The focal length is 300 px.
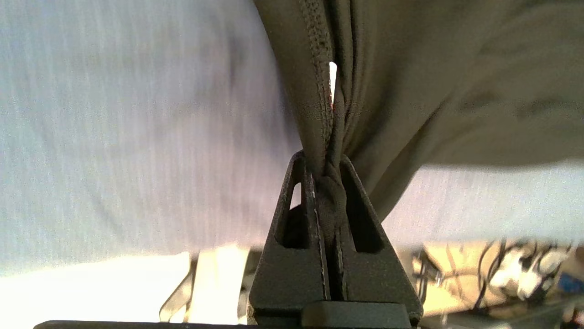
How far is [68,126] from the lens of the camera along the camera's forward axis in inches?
5.09

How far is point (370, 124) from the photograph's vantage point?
0.17 meters

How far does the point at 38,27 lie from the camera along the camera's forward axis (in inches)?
4.61

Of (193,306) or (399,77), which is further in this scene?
(193,306)

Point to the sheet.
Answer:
(114, 137)

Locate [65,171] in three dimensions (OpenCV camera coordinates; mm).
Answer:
(-105, 1, 136)

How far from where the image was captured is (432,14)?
14.9cm

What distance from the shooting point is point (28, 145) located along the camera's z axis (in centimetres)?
12.8

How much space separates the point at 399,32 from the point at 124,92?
0.446 feet

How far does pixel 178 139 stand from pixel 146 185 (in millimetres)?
30

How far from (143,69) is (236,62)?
0.135 ft

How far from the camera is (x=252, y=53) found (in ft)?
0.47

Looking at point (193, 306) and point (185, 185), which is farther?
point (193, 306)

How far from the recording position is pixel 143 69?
0.13m

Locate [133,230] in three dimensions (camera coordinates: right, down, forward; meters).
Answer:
(-0.088, 0.034, 0.164)

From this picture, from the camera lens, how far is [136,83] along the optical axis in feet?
0.43

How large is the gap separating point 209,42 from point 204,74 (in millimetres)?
14

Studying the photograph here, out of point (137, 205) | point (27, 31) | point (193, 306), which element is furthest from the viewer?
point (193, 306)
